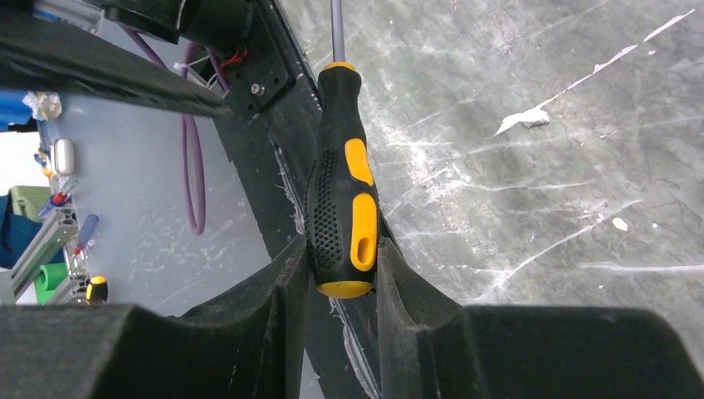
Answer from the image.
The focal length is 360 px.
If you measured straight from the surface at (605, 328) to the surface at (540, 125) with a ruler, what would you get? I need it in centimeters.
The distance is about 22.4 cm.
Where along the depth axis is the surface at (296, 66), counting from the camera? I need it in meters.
Its depth is about 0.336 m.
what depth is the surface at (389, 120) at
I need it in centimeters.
Roughly 28.5 cm.
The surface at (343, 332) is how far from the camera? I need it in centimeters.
That's 29.7 cm.
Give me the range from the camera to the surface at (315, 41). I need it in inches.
About 12.9 in from the camera.
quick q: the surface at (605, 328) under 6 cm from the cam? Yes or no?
yes
